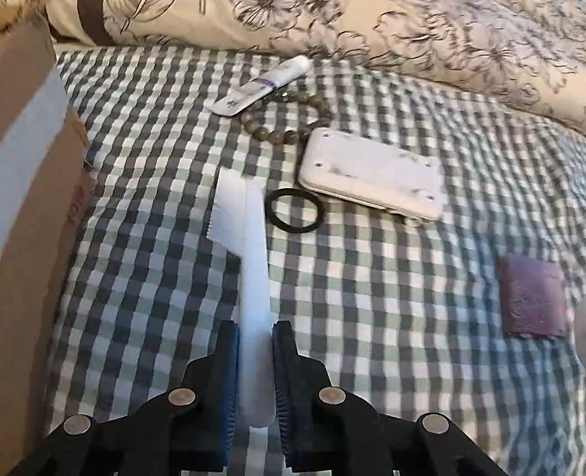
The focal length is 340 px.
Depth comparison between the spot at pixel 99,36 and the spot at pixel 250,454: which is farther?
spot at pixel 99,36
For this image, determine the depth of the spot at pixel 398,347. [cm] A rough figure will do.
19
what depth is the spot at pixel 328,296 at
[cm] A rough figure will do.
20
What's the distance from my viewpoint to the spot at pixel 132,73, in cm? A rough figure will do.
29
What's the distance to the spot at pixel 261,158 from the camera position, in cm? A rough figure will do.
25
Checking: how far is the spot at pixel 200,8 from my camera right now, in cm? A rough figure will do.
28
